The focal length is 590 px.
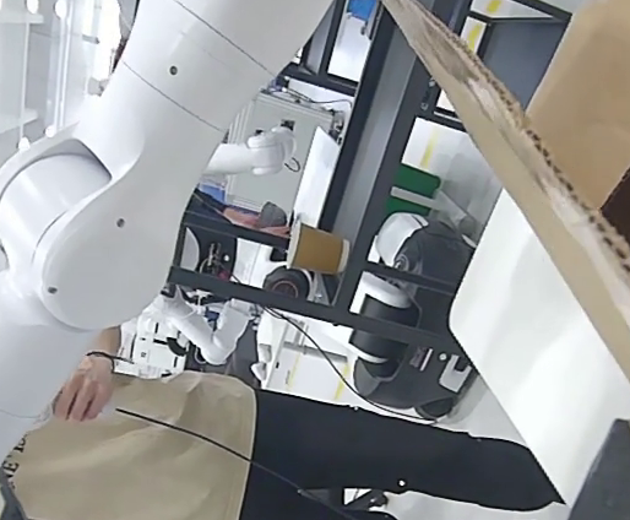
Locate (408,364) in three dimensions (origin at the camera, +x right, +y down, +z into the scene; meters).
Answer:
(0.260, 0.315, 1.672)

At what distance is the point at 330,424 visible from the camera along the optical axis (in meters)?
1.003

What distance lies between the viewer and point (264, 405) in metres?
0.984

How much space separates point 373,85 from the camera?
38.40 inches

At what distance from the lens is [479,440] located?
1.092 metres

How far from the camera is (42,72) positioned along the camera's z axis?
568.0 cm

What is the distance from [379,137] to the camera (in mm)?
832

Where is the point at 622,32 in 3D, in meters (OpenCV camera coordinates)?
(0.128, -0.093, 0.266)

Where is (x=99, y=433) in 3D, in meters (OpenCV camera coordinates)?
(-0.337, 0.272, 0.881)

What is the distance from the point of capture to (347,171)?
0.980m

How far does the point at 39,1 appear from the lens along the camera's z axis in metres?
5.482

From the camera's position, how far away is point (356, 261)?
826mm
